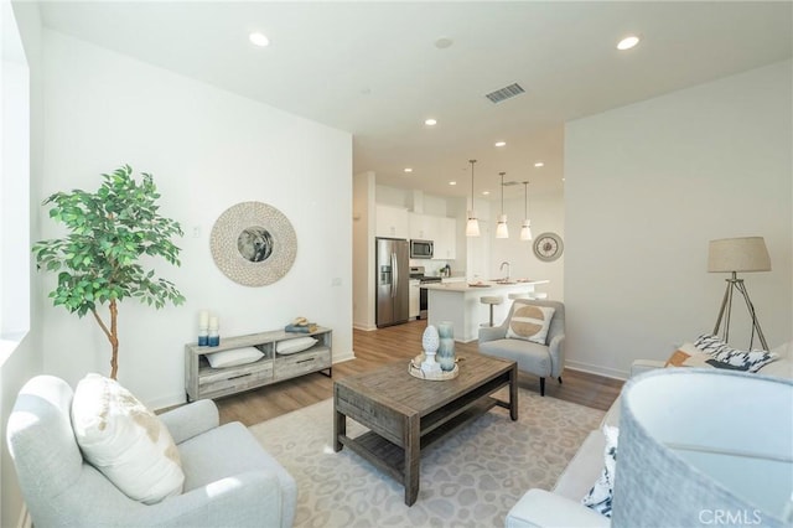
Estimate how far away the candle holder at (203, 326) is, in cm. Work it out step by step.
Endpoints: (204, 310), (202, 346)
True span ≈ 32.2 cm
Span in the image = √((204 - 202)² + (346 - 310)²) = 36 px
Focal length ≈ 340 px
Distance = focal length × true span / span in the image = 340 × 32.2 / 36 = 304.1 cm
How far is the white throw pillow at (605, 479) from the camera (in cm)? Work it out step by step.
Endpoints: (605, 425), (597, 512)
True span ≈ 27.6 cm
Span in the image = √((605 - 597)² + (512 - 425)²) = 87 px
Distance = focal length × true span / span in the image = 340 × 27.6 / 87 = 107.9 cm
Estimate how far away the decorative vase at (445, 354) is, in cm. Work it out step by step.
Endpoints: (446, 337), (446, 371)
True span ≈ 23.7 cm
Span in the image = 371 - 337 = 34 px
Distance = focal length × true span / span in the image = 340 × 23.7 / 34 = 237.0 cm
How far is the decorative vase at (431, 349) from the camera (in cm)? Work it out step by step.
Endpoints: (428, 325), (431, 373)
True span ≈ 34.1 cm
Span in the image = √((431 - 428)² + (373 - 325)²) = 48 px
Distance = focal length × true span / span in the image = 340 × 34.1 / 48 = 241.5 cm
